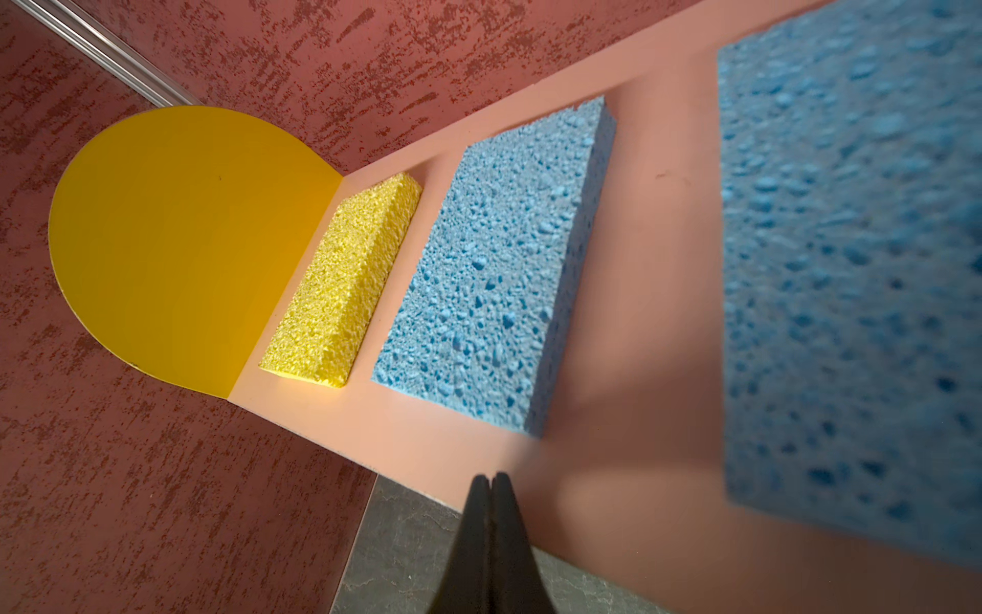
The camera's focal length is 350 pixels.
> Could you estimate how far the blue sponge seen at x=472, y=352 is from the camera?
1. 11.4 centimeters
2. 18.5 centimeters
1
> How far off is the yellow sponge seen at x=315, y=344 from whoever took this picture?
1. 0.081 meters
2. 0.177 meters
2
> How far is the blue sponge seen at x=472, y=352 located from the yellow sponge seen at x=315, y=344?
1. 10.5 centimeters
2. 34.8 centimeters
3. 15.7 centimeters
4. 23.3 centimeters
1
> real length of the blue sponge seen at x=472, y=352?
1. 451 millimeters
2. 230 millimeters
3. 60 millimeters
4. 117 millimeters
4
